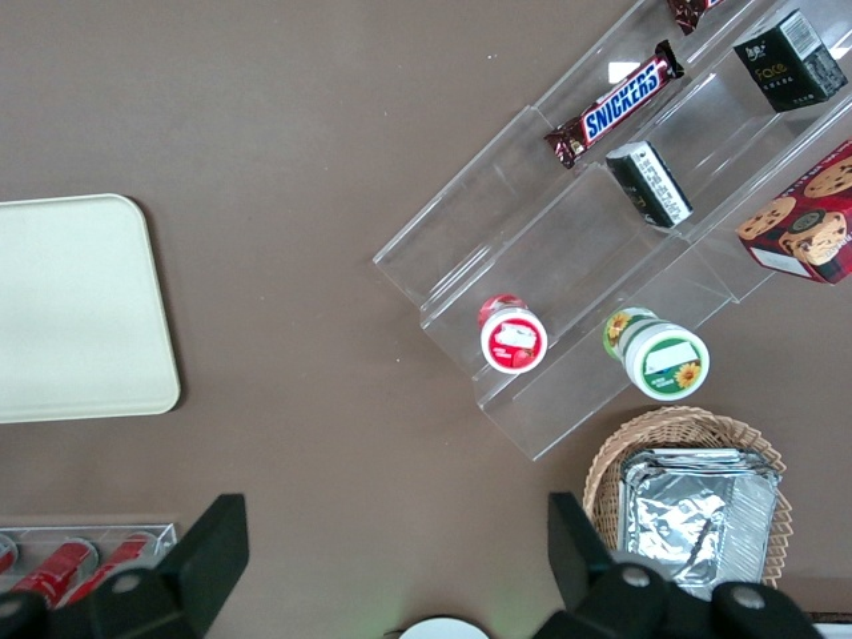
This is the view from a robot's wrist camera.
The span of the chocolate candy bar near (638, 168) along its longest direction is 3.1 inches.
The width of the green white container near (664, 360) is 1.9 inches.
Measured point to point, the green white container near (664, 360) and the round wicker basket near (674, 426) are 11.7 inches apart.
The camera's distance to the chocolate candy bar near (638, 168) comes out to 16.2 inches.
